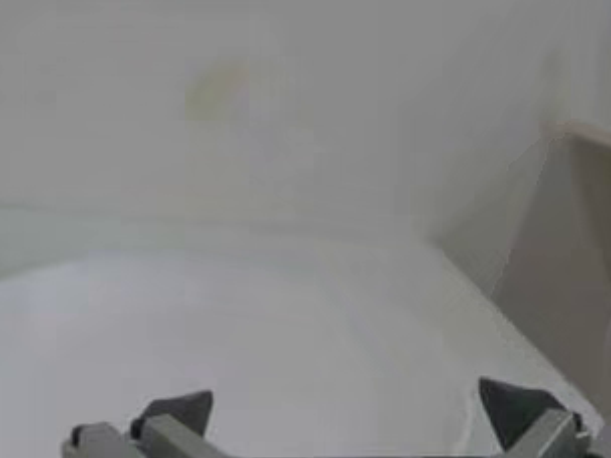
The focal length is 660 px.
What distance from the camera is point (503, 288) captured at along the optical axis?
801mm

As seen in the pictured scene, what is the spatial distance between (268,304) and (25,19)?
0.383m

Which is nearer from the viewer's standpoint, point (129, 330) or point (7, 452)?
point (7, 452)

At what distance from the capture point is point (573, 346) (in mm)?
835

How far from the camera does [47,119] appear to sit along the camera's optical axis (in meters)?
0.668

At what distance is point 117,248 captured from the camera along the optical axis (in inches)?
23.93

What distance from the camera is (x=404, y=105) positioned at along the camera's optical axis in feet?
2.364

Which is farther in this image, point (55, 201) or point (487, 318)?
point (55, 201)

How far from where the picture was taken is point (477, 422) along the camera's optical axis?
15.07 inches

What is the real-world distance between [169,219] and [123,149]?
3.42 inches

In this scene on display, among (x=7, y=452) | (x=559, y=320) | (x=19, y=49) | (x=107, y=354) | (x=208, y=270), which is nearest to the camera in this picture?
(x=7, y=452)

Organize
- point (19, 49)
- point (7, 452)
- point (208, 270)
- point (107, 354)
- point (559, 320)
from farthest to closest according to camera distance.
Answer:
point (559, 320), point (19, 49), point (208, 270), point (107, 354), point (7, 452)

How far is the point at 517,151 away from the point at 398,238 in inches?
6.60

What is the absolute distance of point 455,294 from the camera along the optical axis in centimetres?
60.7

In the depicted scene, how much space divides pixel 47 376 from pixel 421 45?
0.507 metres

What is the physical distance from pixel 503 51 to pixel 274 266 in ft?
1.147

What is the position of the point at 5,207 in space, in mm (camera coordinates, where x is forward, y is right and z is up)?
(683, -308, 21)

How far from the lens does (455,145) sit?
74.2cm

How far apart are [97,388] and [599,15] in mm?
653

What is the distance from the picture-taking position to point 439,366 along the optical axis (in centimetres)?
40.2

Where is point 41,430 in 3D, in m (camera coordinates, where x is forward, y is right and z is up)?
(0.331, -0.133, -0.101)

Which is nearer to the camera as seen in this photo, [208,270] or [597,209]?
[208,270]

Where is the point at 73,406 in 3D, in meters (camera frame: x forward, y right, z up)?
(0.355, -0.125, -0.096)
